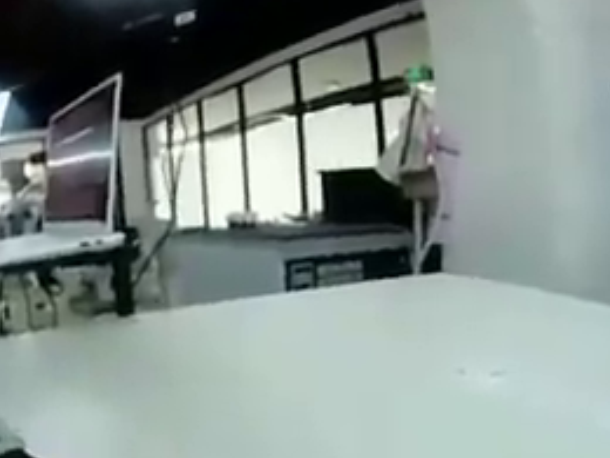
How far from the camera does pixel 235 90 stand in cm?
554.6

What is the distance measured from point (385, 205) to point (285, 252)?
1.432m

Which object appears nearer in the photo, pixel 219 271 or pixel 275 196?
pixel 219 271

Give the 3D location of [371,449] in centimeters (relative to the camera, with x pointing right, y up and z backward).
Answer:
(5.5, -15.4, -33.3)

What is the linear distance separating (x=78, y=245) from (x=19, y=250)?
0.351ft

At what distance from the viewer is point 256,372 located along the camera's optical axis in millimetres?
501

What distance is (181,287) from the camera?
321.0 centimetres

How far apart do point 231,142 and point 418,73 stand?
7.862 ft

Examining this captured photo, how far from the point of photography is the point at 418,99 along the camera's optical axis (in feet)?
10.142

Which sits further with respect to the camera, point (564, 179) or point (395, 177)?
point (395, 177)

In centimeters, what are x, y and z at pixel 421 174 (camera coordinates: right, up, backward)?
(72.1, 34.6, -300.6)

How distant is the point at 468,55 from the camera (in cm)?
291.7

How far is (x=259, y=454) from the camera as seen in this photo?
0.323m

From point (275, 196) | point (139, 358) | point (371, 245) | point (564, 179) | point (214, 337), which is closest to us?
point (139, 358)

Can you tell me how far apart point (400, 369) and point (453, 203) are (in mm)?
2735

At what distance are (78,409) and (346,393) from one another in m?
0.247

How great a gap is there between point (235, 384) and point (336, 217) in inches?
149.26

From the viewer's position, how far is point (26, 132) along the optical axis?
4.780 m

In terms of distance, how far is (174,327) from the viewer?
691 millimetres

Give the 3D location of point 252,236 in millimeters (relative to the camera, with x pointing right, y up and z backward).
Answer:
(-304, -42, -2877)

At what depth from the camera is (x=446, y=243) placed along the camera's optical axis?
3.137 m

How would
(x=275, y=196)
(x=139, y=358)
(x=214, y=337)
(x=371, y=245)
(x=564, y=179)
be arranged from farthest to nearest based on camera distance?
(x=275, y=196), (x=371, y=245), (x=564, y=179), (x=214, y=337), (x=139, y=358)

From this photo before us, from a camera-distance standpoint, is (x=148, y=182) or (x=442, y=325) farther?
(x=148, y=182)
